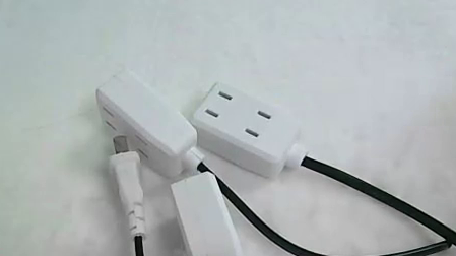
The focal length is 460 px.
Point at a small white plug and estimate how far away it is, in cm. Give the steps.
Position in the image: (253, 134)
Edges: (198, 108), (303, 157)
Apparent size = √((303 - 198)² + (157 - 108)²) = 116 px
Actual size ≈ 4.9 cm
Depth = focal length × actual size / apparent size = 460 × 4.9 / 116 = 19.4 cm
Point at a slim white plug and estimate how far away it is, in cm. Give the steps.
Position in the image: (160, 134)
Edges: (101, 85), (196, 165)
Apparent size = √((196 - 101)² + (165 - 85)²) = 124 px
Actual size ≈ 5.3 cm
Depth = focal length × actual size / apparent size = 460 × 5.3 / 124 = 19.7 cm
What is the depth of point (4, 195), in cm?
20.1
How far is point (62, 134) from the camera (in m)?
0.213
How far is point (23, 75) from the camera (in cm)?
22.8
